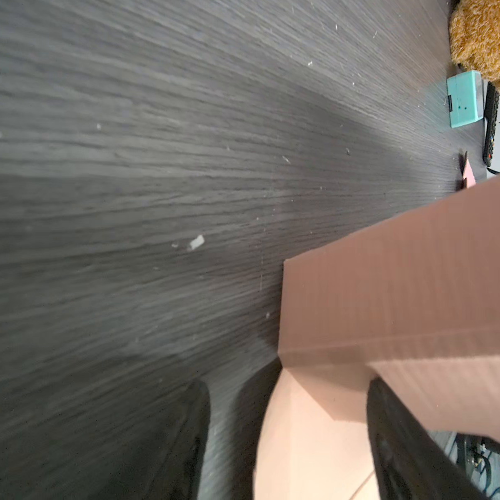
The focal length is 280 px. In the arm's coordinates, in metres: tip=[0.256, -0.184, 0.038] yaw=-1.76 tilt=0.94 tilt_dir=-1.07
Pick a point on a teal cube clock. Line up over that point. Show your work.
Teal cube clock: at (465, 86)
Going straight down, the gripper lands at: (231, 376)
Offset right in the picture ≈ 0.335 m
Offset up in the picture ≈ 0.254 m
Picture right, in the arm's axes = (cos(yaw), sin(yaw)) = (cos(-1.76), sin(-1.76)) = (-0.188, -0.982)
Picture up, in the arm's axes = (-sin(yaw), cos(yaw)) = (0.982, -0.188)
Move = offset right * picture right + offset up * picture up = 0.335 * (-0.188, -0.982) + 0.254 * (0.982, -0.188) = (0.186, -0.377) m
Goal = tip + move = (0.256, -0.184) + (0.186, -0.377) = (0.442, -0.561) m
Length of the move = sqrt(0.186^2 + (-0.377)^2) = 0.420 m
Lined up to begin with (within 0.02 m)? 0.420 >= 0.02, so no
